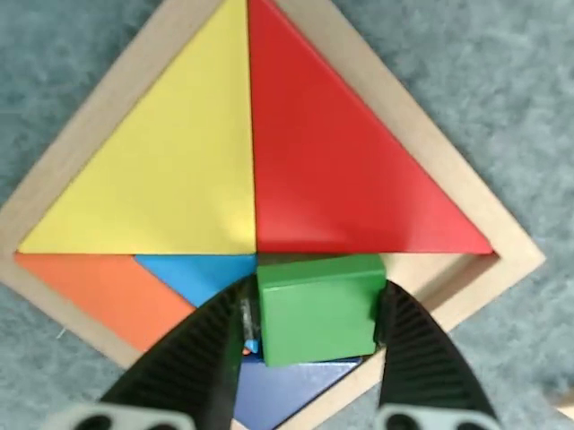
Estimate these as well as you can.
Query: Please give distance of the yellow triangle @ column 166, row 187 from the green square @ column 319, row 302. Measure in inches. Roughly is fine.
Result: Roughly 2 inches.
Query: If I'm looking through this camera, how far away is the square wooden tray in inches? Roughly is fine.
Result: Its depth is about 5 inches.
Query: I'm wondering how far the red triangle @ column 339, row 187 is from the square wooden tray @ column 453, row 286. Measure in inches. Roughly is fine.
Result: Around 2 inches.
